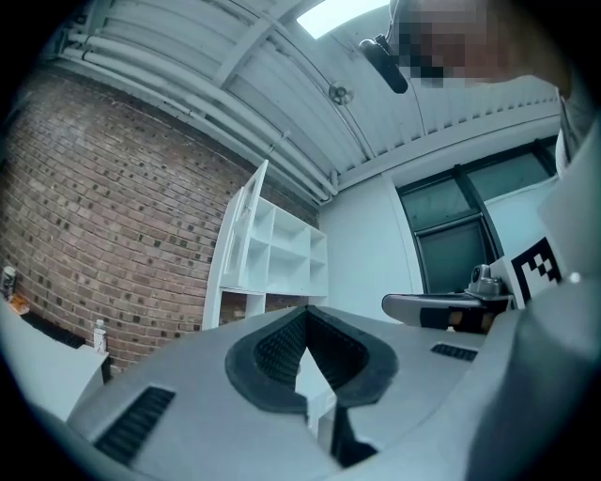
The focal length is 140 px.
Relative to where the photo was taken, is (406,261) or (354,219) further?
(354,219)

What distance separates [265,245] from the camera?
3.027 ft

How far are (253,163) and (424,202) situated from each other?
209.8cm

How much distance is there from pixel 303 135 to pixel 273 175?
56.5 cm

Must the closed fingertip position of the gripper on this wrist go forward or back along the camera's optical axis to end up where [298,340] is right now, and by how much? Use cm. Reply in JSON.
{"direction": "back", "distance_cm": 2.1}

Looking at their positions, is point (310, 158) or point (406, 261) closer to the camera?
point (406, 261)

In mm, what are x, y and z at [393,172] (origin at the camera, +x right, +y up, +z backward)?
(1100, 802, -1434)

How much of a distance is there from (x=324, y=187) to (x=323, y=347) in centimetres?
185.2

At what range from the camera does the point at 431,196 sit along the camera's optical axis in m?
1.382

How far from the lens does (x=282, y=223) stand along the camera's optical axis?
1.247 metres

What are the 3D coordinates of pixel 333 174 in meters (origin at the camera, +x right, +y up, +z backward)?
(0.433, 0.887, -1.809)

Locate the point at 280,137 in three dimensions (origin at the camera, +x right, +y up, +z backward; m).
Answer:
(-0.190, 0.889, -1.077)

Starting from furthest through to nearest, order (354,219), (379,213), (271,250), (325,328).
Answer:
(354,219), (379,213), (271,250), (325,328)

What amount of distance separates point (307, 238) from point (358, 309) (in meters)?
0.870

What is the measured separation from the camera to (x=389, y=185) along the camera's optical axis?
1.444 m

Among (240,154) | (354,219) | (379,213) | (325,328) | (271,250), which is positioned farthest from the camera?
(354,219)

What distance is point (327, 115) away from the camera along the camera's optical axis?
3.777 ft

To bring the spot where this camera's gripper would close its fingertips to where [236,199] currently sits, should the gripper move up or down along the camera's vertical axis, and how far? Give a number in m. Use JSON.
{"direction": "up", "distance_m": 0.311}

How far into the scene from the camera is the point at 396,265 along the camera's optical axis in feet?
3.839

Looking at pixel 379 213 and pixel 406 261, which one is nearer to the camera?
pixel 406 261

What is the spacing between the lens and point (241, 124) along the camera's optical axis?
1.016 m

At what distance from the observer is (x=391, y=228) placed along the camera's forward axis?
51.64 inches

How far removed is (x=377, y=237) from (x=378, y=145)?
43.62 inches

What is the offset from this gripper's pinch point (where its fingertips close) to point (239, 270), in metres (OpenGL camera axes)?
(-0.223, -0.054, -0.352)

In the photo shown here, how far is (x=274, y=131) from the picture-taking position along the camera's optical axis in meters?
1.024

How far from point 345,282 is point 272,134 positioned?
1594mm

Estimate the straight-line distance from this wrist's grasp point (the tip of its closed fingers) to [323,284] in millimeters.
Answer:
1251
